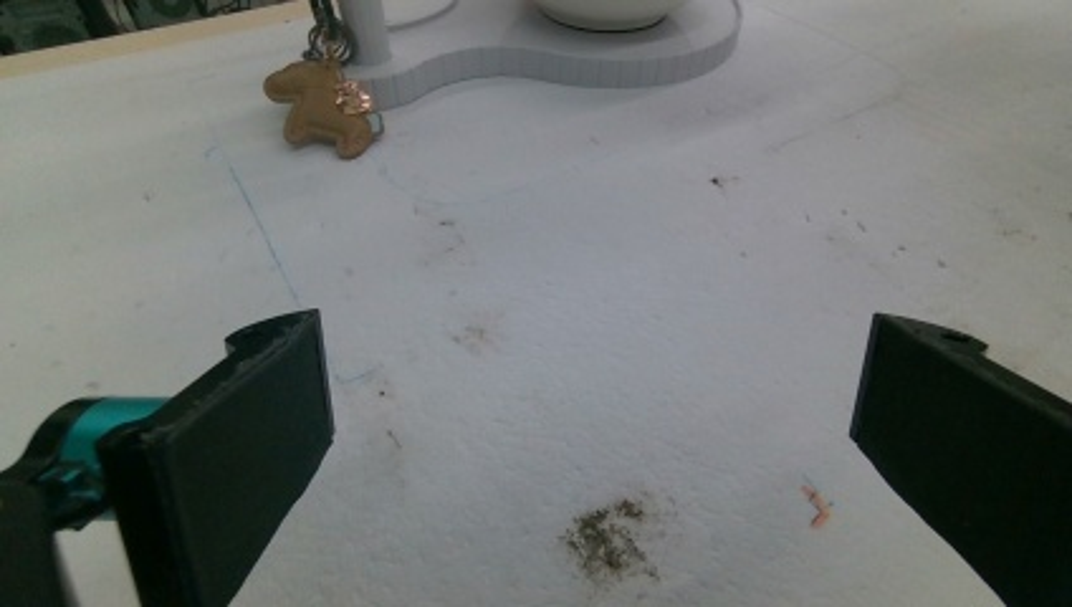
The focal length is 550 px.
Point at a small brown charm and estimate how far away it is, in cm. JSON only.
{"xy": [332, 117], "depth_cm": 23.8}
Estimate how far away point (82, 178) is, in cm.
22.2
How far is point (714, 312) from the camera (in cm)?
18.6
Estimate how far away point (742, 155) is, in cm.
24.6
